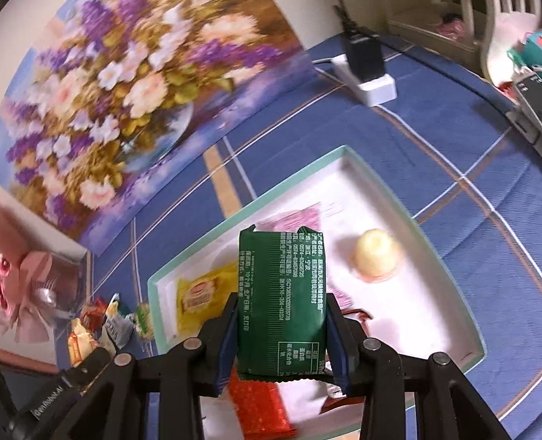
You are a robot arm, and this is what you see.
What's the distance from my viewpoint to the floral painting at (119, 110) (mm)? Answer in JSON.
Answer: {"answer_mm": 290}
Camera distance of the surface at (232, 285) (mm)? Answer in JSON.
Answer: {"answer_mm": 201}
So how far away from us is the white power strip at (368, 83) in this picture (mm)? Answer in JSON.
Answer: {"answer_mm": 252}
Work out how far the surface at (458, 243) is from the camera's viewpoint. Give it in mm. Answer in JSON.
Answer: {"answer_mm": 163}
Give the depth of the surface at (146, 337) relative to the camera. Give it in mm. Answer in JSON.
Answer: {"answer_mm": 262}
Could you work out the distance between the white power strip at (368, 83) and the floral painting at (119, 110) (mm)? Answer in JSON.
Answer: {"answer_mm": 360}
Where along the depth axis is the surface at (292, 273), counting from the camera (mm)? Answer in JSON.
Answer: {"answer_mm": 102}
